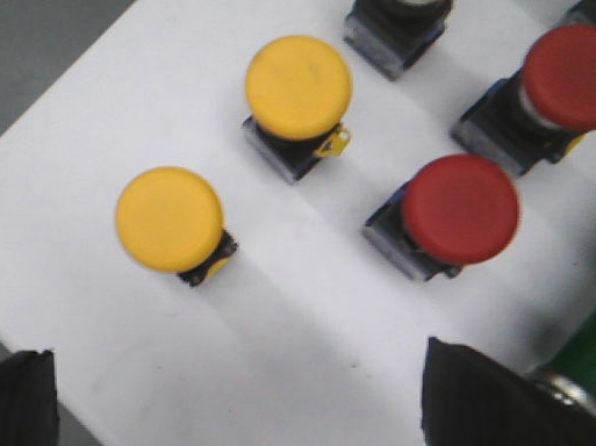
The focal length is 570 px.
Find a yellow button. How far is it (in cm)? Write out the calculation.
Position in the image: (298, 81)
Opposite edges: (245, 88), (351, 88)
Size in pixels = 351 - 245 = 106 px
Actual size ≈ 3.7 cm
Depth = focal length * actual size / size in pixels = 570 * 3.7 / 106 = 19.9 cm
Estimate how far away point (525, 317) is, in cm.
25.7
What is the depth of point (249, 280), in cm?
26.6
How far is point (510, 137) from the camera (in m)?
0.233
